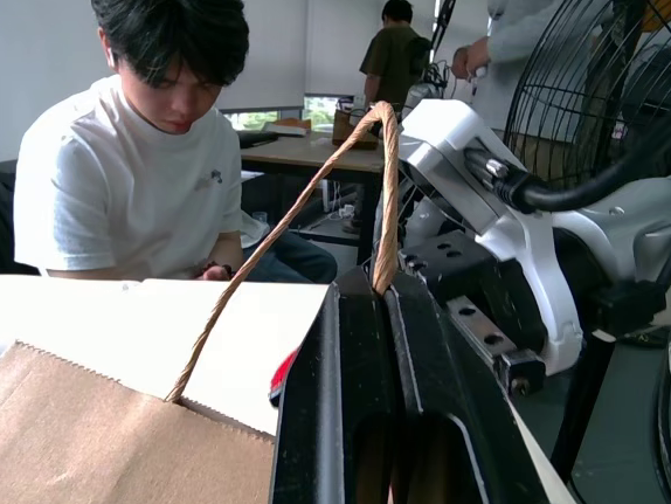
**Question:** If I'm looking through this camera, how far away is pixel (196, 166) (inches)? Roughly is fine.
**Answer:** 35 inches

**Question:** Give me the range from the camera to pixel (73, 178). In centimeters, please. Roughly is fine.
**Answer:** 74 centimeters

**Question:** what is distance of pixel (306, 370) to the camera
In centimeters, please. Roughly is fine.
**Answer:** 7 centimeters

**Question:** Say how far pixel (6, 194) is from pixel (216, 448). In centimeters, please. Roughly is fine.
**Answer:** 94 centimeters

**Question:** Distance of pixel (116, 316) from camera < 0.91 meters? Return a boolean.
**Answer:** true

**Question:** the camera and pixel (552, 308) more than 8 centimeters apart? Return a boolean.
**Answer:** true

